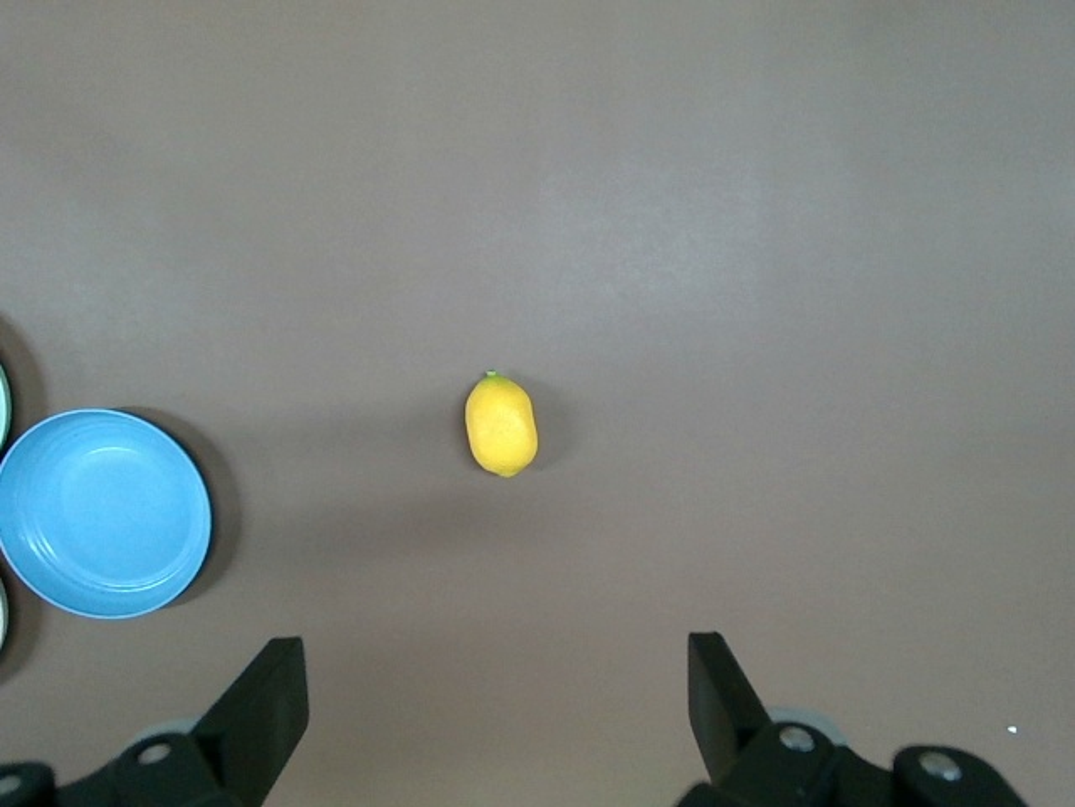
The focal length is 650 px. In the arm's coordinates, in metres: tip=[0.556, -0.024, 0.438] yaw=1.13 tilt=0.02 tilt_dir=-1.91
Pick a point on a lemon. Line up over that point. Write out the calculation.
Lemon: at (501, 426)
Where the gripper would land: (536, 414)
Gap right in the picture ≈ -0.029 m
Gap up in the picture ≈ -0.002 m
Picture right, in the arm's axes = (cos(yaw), sin(yaw)) = (cos(1.13), sin(1.13)) = (0.427, 0.904)
Picture up, in the arm's axes = (-sin(yaw), cos(yaw)) = (-0.904, 0.427)
Move = gap right * picture right + gap up * picture up = -0.029 * (0.427, 0.904) + (-0.002) * (-0.904, 0.427) = (-0.011, -0.027) m
Target = tip + move = (0.556, -0.024) + (-0.011, -0.027) = (0.545, -0.051) m
Length of the move = sqrt((-0.011)^2 + (-0.027)^2) = 0.029 m
Lined up before moving (within 0.02 m)? 0.029 >= 0.02, so no
